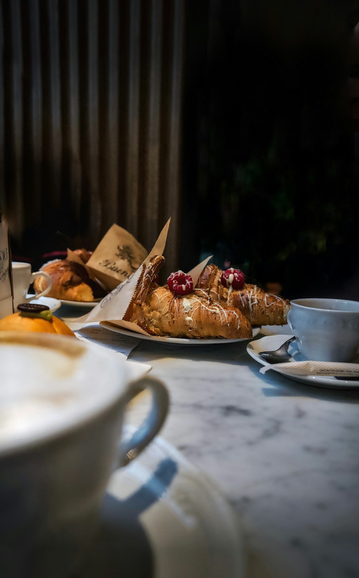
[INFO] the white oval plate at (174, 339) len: 8 inches
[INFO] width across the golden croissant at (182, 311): 3 inches
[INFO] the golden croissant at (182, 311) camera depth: 24 inches
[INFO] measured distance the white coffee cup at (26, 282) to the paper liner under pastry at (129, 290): 6 inches
